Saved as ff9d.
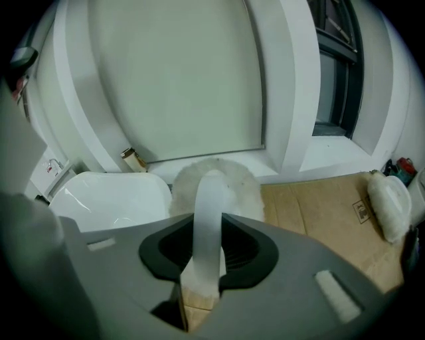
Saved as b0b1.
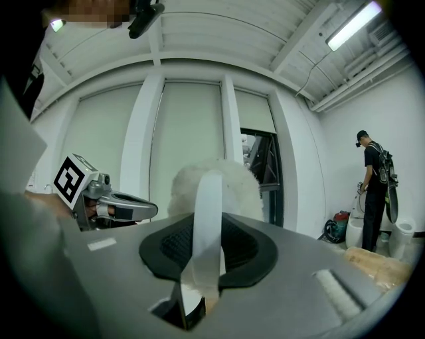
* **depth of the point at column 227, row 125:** 102 cm
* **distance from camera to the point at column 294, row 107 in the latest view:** 127 cm
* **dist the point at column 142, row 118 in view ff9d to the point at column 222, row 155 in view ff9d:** 48 cm
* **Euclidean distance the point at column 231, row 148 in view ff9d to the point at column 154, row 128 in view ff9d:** 43 cm
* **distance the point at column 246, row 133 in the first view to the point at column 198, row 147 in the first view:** 26 cm
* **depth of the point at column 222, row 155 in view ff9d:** 54 cm
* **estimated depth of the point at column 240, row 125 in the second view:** 121 cm
